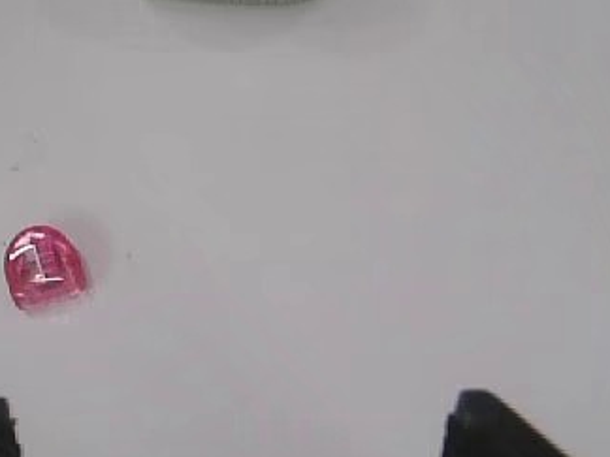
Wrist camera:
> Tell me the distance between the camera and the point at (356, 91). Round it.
The camera is 51 cm from the point at (356, 91).
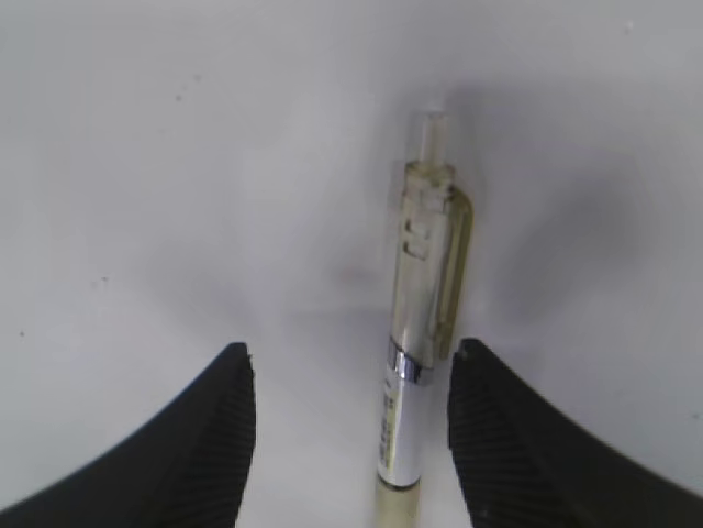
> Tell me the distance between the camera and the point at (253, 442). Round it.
The camera is 12 cm from the point at (253, 442).
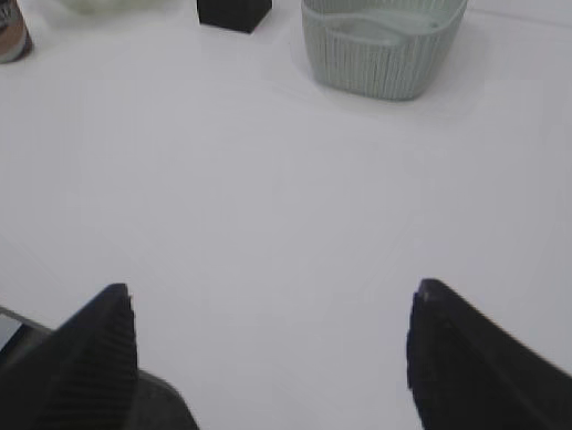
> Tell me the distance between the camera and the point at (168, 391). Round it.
The camera is 37 cm from the point at (168, 391).
